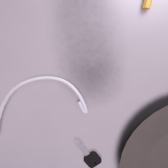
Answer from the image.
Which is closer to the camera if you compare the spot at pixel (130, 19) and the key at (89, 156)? The spot at pixel (130, 19).
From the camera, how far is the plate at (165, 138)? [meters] 0.257 meters.
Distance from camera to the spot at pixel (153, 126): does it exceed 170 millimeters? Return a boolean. True
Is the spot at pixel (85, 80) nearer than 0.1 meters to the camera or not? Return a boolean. False
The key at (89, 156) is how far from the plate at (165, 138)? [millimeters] 119 millimeters.
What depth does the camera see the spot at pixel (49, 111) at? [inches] 10.1 inches.
